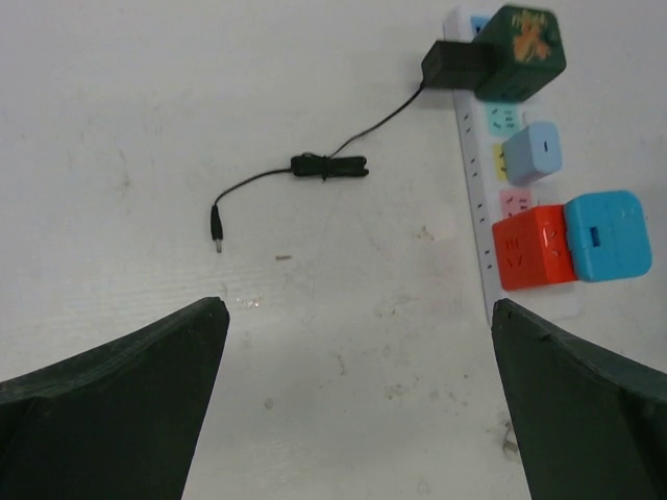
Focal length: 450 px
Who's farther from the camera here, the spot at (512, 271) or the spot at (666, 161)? the spot at (666, 161)
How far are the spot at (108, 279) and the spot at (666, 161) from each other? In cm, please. 57.5cm
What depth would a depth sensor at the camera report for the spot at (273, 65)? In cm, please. 38.5cm
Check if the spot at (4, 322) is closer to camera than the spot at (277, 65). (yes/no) yes
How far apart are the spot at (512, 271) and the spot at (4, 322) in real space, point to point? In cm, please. 36.1cm
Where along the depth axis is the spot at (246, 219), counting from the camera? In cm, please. 35.8cm
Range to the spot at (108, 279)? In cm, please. 32.7cm
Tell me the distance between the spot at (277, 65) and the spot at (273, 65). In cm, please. 0.4cm
